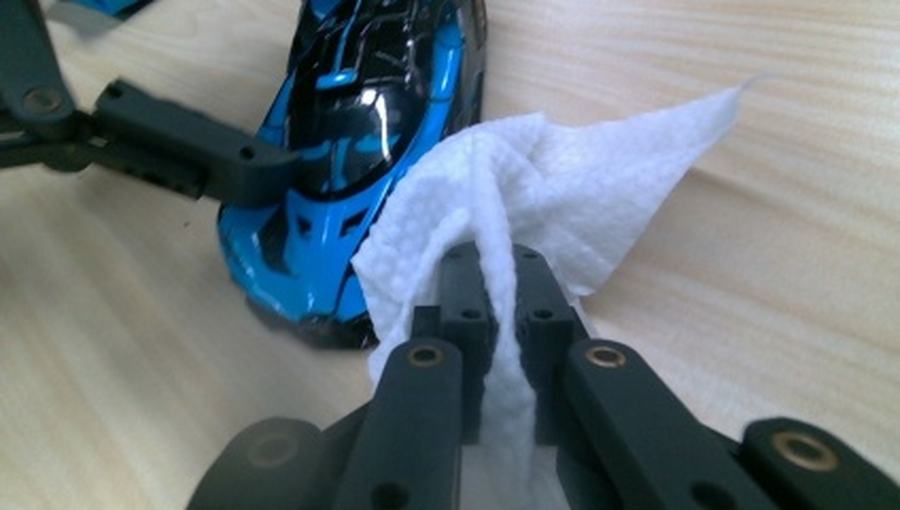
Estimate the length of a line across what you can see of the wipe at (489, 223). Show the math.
True span ≈ 4.7 cm
Endpoints: (406, 179), (600, 283)
Span in pixels = sqrt((600 - 406)^2 + (283 - 179)^2) = 220 px
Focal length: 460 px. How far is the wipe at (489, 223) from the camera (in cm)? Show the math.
Distance from the camera = focal length * true span / span in pixels = 460 * 4.7 / 220 = 9.8 cm
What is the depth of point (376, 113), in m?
0.122
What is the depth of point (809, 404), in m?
0.088
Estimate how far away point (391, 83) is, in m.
0.124
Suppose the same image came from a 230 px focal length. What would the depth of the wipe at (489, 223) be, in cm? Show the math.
Distance from the camera = focal length * true span / span in pixels = 230 * 4.7 / 220 = 4.9 cm
